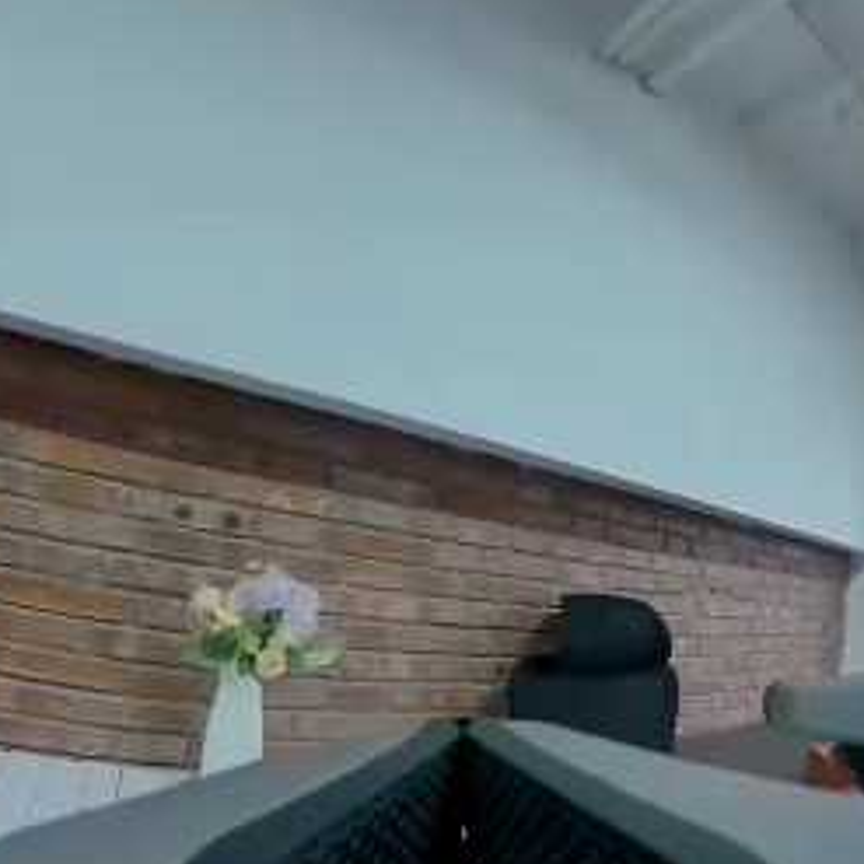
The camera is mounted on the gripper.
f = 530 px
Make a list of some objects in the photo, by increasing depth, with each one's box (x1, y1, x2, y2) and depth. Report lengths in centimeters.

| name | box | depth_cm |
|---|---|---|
| white vase | [199, 672, 266, 773] | 70.4 |
| flower bouquet | [189, 567, 339, 773] | 71.0 |
| black office chair | [507, 595, 679, 752] | 110.0 |

